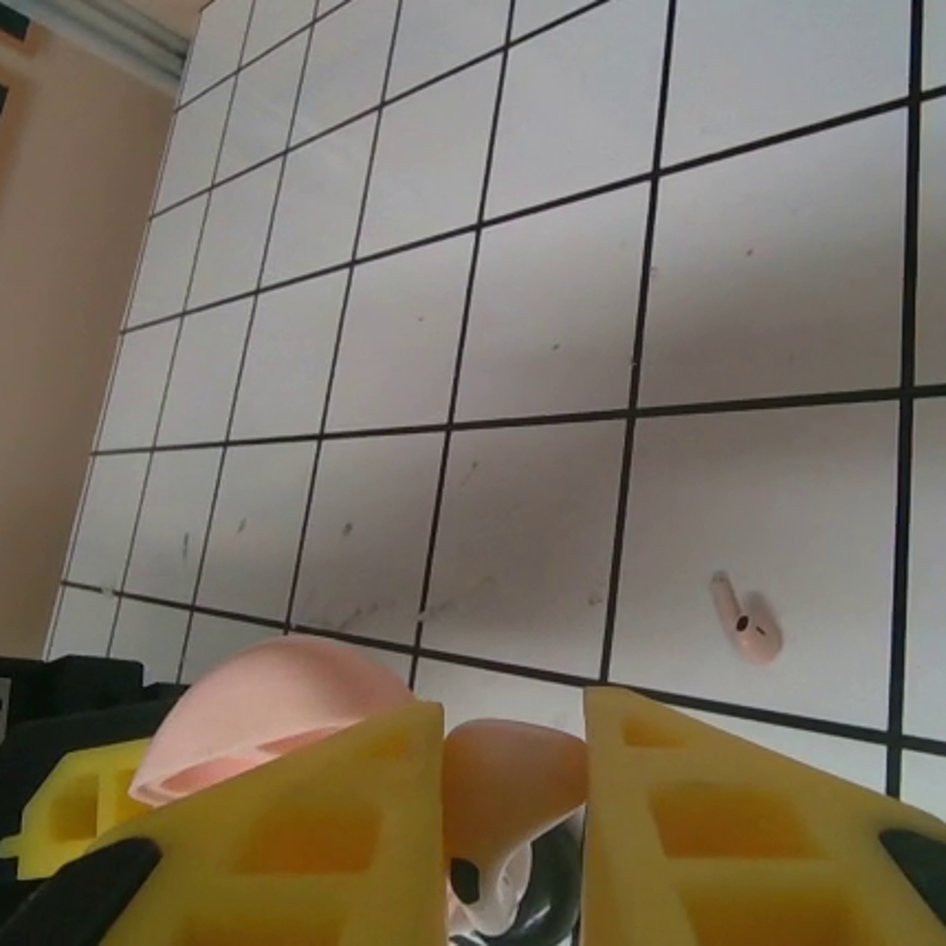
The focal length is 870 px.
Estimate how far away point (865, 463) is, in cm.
26.4
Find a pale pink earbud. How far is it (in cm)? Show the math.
Pixel: (753, 628)
Edges: (712, 579), (776, 654)
Size in pixels = √((776 − 712)² + (654 − 579)²) = 99 px
Real size ≈ 3.1 cm
Distance = focal length × real size / size in pixels = 870 × 3.1 / 99 = 27.2 cm
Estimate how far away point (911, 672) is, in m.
0.240
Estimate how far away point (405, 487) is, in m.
0.408
